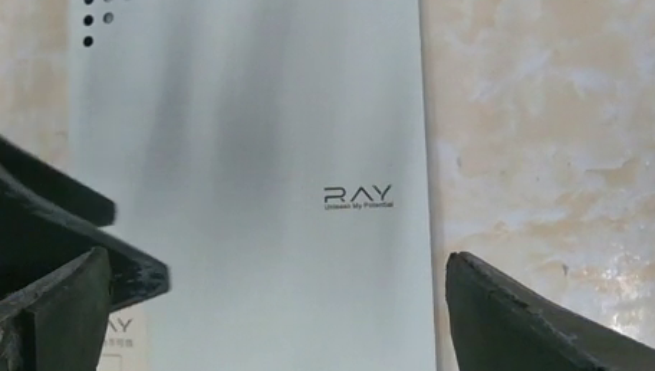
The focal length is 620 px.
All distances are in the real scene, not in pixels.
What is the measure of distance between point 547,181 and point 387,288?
0.365 ft

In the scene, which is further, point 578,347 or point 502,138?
point 502,138

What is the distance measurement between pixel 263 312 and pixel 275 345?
2.1 centimetres

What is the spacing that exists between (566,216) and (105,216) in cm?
25.8

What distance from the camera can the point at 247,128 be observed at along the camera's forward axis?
40.2 cm

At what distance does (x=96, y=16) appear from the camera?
1.422 ft

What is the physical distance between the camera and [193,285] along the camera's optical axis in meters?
0.395

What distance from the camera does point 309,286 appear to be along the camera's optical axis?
1.255 feet

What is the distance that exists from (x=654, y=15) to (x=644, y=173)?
0.090 metres

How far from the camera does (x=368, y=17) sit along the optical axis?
0.390 meters

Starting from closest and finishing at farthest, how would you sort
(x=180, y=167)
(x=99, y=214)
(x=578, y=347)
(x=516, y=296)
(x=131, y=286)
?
(x=578, y=347) → (x=516, y=296) → (x=131, y=286) → (x=99, y=214) → (x=180, y=167)

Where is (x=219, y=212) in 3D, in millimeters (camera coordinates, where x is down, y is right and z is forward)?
(17, -71, 402)

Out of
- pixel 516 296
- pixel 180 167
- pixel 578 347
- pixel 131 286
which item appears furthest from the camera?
pixel 180 167

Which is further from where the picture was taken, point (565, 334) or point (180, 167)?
point (180, 167)

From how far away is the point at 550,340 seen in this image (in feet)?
0.309

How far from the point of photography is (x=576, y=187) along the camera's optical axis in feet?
1.181

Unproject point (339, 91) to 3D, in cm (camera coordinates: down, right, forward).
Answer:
(-5.9, 0.7, 39.1)

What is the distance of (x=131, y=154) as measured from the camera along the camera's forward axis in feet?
1.375

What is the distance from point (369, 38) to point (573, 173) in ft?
0.475

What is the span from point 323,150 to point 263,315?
0.109 meters

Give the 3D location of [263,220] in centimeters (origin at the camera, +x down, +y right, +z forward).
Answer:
(2.2, -4.1, 39.5)

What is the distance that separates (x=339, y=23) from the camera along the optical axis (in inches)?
15.53

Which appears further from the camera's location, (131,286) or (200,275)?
(200,275)
